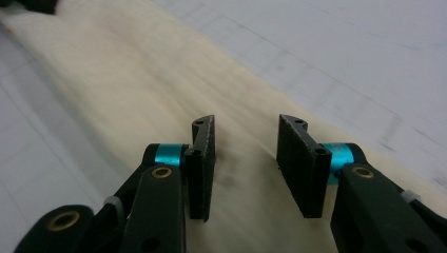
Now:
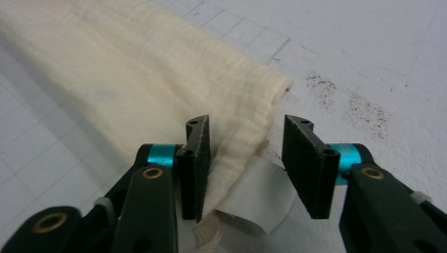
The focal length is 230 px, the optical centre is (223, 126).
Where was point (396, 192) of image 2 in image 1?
on the gripper
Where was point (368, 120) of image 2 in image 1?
out of view
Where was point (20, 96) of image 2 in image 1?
[79, 172]
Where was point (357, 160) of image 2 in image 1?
on the gripper
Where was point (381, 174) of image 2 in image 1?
on the gripper
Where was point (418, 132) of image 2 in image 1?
out of view
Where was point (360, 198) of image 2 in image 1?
on the gripper
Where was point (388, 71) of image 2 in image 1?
out of view
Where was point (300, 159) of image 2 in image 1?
on the gripper
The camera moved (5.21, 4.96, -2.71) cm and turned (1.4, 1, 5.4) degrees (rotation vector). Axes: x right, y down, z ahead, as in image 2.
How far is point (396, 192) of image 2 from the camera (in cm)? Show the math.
Match in image 1: it moves with the camera, so can't triangulate
Depth by eye ~ 5.7 cm
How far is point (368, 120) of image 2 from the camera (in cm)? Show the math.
Match in image 1: out of view, so can't triangulate
Depth by eye ~ 12.2 cm
